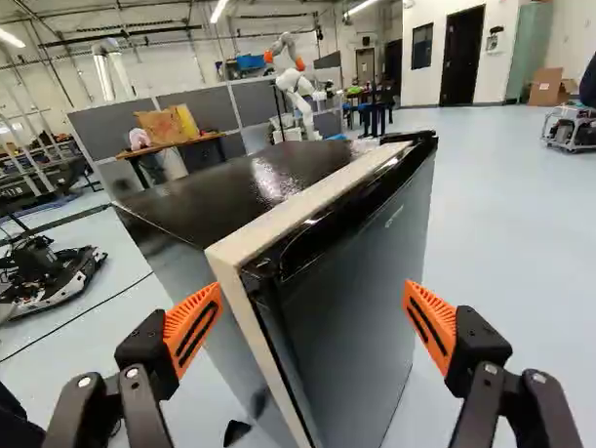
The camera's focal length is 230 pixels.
> What's the z-distance of the fridge door at pixel 381,276 from the camera?
329 millimetres
> Camera-to-pixel 330,397 range?
272 millimetres
> Depth estimate for pixel 519,393, please.
90 millimetres
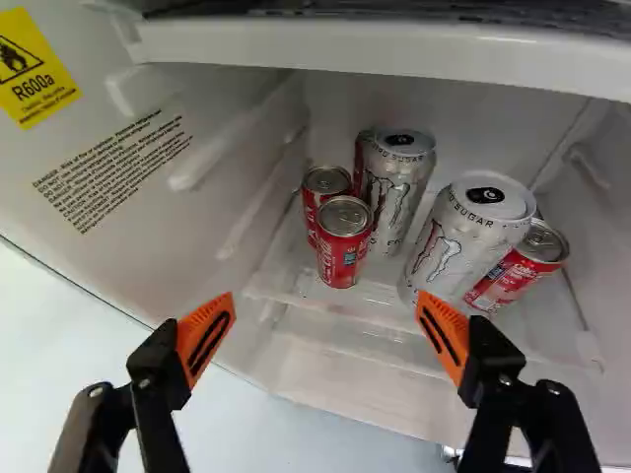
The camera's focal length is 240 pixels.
> What's the z-distance of pixel 386,132 from the camera?
230 millimetres
> Camera-to-pixel 408,409 range?
517 millimetres
> Depth estimate for the tall silver can at pixel 394,187, please.
223 millimetres
